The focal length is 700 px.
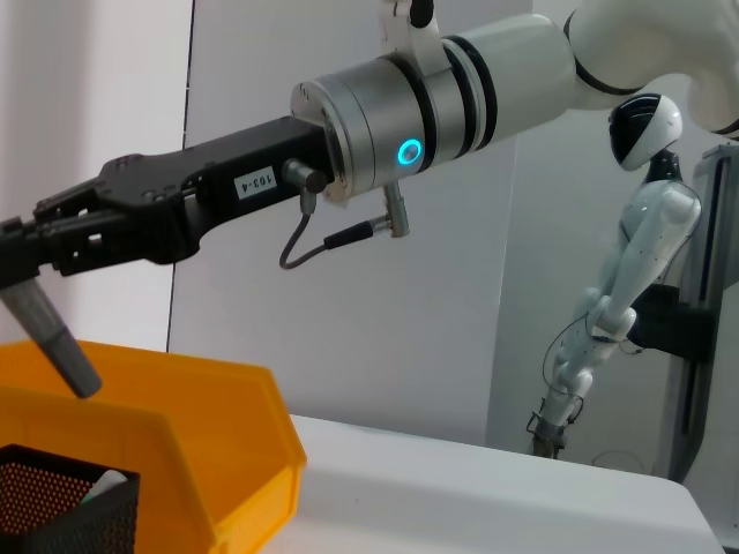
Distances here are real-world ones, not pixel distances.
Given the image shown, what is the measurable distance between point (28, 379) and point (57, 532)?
0.28 metres

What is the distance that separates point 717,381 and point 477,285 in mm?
1245

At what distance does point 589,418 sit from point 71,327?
1696 mm

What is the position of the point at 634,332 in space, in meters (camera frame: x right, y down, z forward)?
(0.738, 0.144, 1.916)

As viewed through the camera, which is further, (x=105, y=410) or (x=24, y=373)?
(x=24, y=373)

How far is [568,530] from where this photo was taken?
0.56m

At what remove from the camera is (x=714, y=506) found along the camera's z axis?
5.909 feet

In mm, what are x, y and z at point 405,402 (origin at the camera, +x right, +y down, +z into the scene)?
(52, 144, 827)

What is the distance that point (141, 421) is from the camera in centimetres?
36.8

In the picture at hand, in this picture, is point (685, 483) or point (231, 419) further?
point (685, 483)

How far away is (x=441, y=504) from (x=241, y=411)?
0.662ft

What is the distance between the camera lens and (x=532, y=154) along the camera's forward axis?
2.02 meters

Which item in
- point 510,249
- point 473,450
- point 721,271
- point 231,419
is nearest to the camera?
point 231,419

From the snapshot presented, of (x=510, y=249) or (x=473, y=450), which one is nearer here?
(x=473, y=450)

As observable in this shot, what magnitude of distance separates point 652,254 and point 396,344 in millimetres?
1131

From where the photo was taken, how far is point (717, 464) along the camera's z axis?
1785mm

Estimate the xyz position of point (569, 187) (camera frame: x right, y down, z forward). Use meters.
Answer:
(0.591, -0.263, 2.008)

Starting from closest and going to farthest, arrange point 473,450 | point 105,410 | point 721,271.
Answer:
1. point 105,410
2. point 473,450
3. point 721,271

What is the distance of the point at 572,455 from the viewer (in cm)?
207.0

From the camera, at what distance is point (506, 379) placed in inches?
81.43

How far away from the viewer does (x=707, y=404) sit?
178.5 centimetres

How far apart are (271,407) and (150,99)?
435mm

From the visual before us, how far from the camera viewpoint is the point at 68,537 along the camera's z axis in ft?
0.88
